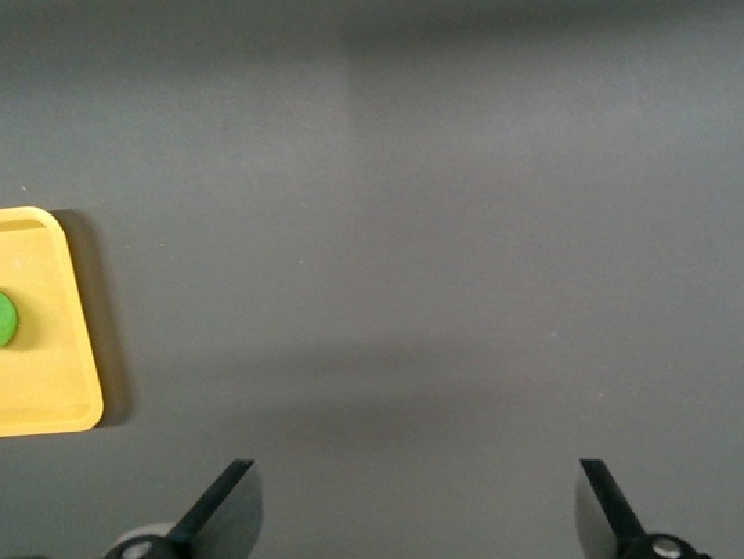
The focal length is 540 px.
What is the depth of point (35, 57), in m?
0.57
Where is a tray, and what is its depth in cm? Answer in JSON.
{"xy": [53, 372], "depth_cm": 63.9}
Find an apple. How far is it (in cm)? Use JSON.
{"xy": [4, 317], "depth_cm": 61.9}
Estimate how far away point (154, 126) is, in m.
0.58
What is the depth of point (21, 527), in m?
0.68
